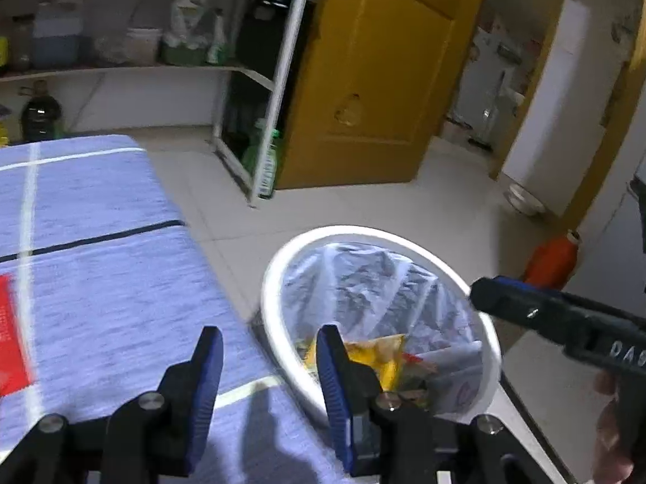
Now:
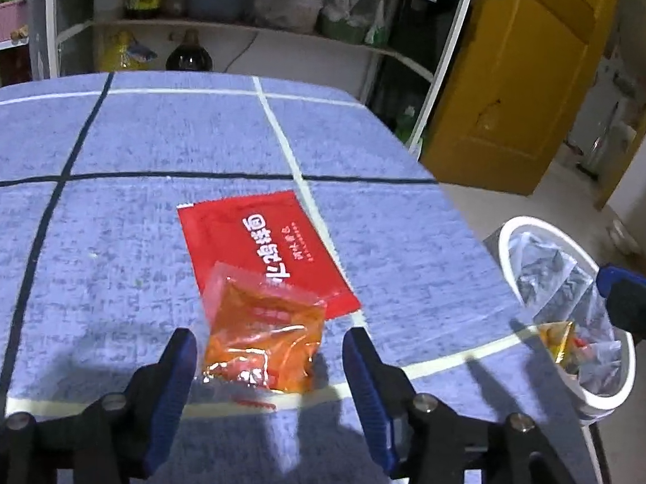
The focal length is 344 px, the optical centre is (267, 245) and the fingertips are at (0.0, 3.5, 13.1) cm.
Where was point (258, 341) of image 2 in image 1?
out of view
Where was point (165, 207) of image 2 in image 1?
out of view
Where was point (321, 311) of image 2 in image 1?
out of view
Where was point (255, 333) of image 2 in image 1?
out of view
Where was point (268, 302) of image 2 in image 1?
out of view
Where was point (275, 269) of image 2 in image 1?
out of view
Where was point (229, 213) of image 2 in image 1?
out of view
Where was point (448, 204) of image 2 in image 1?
[181, 246]
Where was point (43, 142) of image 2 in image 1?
out of view
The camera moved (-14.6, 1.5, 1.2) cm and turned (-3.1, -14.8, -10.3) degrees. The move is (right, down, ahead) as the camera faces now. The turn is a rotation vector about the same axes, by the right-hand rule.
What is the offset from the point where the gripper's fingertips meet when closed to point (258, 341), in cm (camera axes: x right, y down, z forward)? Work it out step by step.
Same point in image 1: out of view, so can't triangulate
Estimated depth ≈ 14.1 cm
Right of the camera ≈ -0.4 cm
Down from the camera ≈ 4.1 cm
From the fingertips = (right, down, depth) - fingertips = (-0.4, 4.1, 14.1) - (0.0, 3.5, 13.1) = (-0.4, 0.6, 1.0) cm
Between the fingers? maybe
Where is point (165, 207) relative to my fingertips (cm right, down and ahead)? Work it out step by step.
Same point in image 1: out of view, so can't triangulate
Estimated depth ≈ 19.8 cm
Right of the camera ≈ -6.1 cm
Down from the camera ≈ -2.3 cm
From the fingertips = (right, down, depth) - fingertips = (-6.1, -2.3, 19.8) - (0.0, 3.5, 13.1) = (-6.1, -5.8, 6.7) cm
Between the fingers? no
